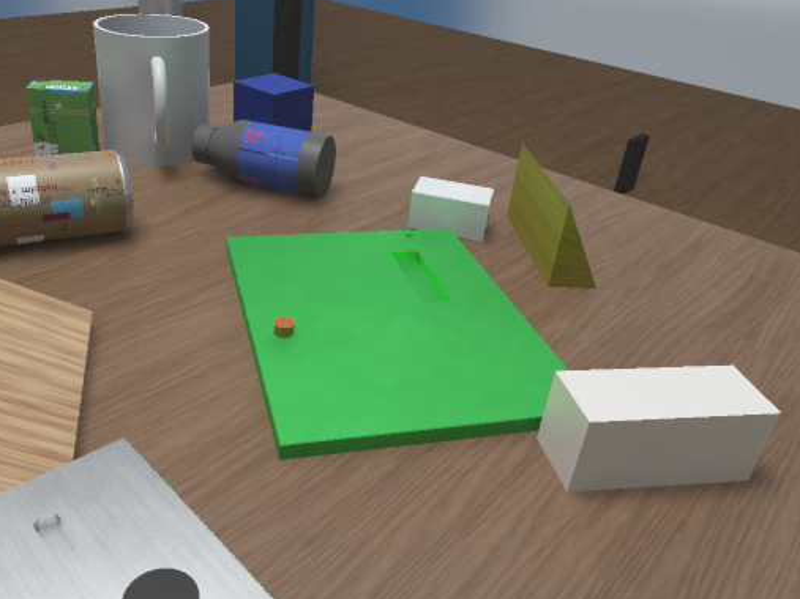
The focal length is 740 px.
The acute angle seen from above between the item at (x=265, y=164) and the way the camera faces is 80 deg.
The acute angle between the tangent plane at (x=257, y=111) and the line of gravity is 0 deg.
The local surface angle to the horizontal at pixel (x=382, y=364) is 0 deg.
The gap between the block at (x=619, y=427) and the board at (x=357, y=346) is 0.5 cm.
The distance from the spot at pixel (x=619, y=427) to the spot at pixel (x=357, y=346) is 13.7 cm.
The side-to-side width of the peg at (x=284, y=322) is 1.1 cm.
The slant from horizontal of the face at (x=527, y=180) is 90 deg.
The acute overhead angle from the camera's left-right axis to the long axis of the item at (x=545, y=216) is 83 deg.
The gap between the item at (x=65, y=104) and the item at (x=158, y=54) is 0.5 cm.
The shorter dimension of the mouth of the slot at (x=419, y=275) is 1.8 cm.
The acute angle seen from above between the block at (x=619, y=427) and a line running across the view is 13 deg.
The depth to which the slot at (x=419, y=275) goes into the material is 0.7 cm.
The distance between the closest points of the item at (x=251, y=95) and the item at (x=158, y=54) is 2.9 cm.
